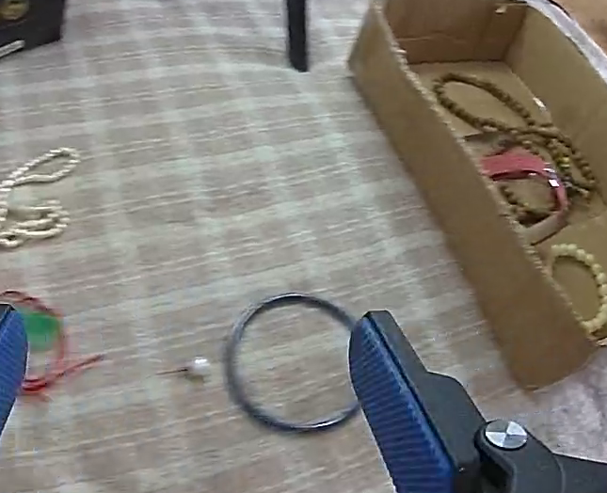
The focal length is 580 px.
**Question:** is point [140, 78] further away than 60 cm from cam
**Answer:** No.

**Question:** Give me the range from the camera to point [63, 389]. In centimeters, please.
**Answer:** Approximately 23.5 cm.

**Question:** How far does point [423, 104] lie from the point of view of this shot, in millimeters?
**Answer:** Approximately 317 mm.

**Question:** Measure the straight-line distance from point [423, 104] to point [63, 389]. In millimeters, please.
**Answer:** Approximately 238 mm.

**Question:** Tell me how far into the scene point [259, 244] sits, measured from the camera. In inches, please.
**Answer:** Approximately 12.1 in.

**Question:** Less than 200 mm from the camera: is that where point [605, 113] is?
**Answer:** No.

